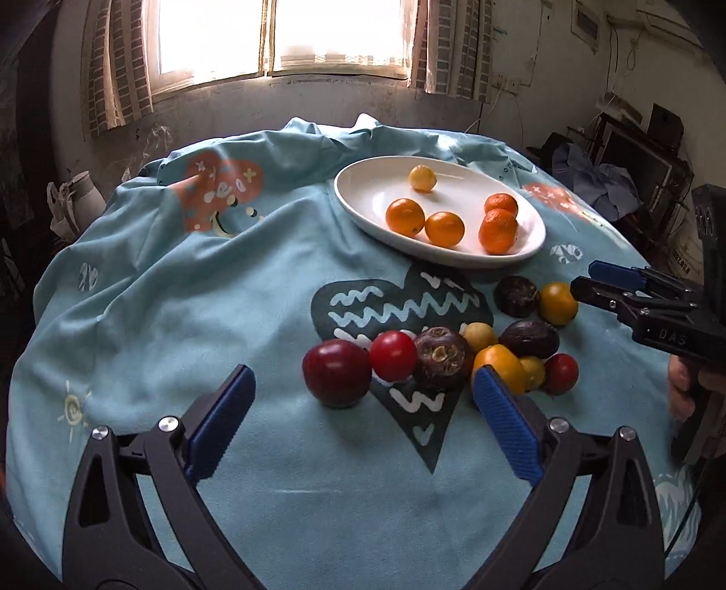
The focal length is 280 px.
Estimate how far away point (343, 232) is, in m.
0.271
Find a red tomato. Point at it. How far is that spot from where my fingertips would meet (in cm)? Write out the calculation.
Where the fingertips would meet: pixel (362, 360), depth ≈ 13.1 cm
Red tomato: pixel (391, 351), depth ≈ 15.4 cm
Forward = object depth - fingertip depth = 15.4 - 13.1 = 2.3 cm
Right of the fingertips ≈ 1.6 cm
Down from the fingertips ≈ 0.1 cm
Total distance = √(forward² + right² + down²) = √(2.3² + 1.6² + 0.1²) = 2.8 cm
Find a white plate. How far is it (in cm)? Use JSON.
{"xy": [366, 185], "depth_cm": 34.2}
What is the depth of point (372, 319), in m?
0.200
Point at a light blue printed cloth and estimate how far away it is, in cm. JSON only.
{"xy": [225, 257], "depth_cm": 22.5}
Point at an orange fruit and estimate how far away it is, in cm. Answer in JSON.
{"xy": [497, 230], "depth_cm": 24.0}
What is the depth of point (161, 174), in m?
0.295
